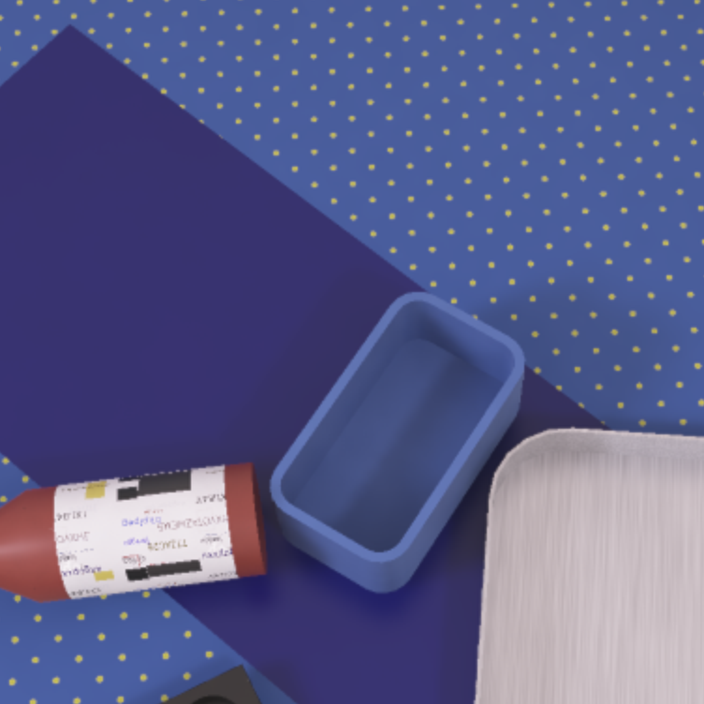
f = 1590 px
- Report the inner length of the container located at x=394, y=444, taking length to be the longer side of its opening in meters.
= 0.14
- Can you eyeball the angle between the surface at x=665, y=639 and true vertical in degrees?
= 90
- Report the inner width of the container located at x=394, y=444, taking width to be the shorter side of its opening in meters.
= 0.07
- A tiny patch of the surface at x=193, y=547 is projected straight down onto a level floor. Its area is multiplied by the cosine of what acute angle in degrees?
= 42
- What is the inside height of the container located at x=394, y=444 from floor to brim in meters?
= 0.05
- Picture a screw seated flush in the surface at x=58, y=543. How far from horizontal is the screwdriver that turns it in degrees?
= 69
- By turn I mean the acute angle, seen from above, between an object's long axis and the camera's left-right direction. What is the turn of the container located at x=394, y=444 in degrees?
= 57
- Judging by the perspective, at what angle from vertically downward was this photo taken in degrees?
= 26
